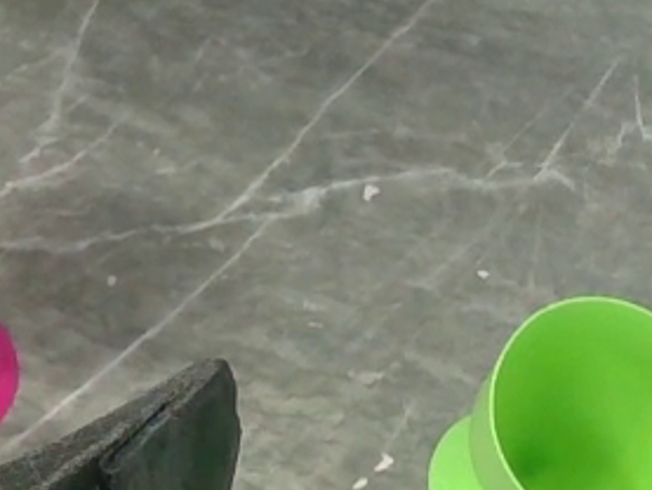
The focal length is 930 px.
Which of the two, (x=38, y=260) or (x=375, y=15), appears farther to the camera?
(x=375, y=15)

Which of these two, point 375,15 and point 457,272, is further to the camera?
point 375,15

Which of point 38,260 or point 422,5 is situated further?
point 422,5

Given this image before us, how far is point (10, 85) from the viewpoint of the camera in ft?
1.727

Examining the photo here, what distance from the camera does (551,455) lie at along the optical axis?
401 millimetres

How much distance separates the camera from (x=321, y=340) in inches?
18.91

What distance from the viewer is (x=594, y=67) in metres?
0.550

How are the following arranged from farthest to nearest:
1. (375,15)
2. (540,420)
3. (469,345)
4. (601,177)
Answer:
(375,15) → (601,177) → (469,345) → (540,420)

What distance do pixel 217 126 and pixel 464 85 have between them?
143 mm

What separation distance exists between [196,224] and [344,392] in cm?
11.7

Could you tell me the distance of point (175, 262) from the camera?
49.3 centimetres

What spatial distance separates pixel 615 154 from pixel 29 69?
0.329 m

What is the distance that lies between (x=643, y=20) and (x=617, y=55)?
35 mm

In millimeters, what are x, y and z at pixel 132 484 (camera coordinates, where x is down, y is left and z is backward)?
(26, 21, -106)

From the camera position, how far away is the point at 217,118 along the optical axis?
0.525 meters

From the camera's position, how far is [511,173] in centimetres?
52.1

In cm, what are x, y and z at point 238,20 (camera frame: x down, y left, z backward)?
(-12.9, 4.8, -54.9)

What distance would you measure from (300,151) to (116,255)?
4.35 inches

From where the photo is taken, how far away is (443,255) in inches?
19.69

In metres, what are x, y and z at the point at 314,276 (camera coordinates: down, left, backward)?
(0.017, 0.005, -0.493)

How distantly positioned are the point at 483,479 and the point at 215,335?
185mm

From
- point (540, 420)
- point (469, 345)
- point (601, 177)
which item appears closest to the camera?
point (540, 420)

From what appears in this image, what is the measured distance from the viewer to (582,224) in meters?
0.511
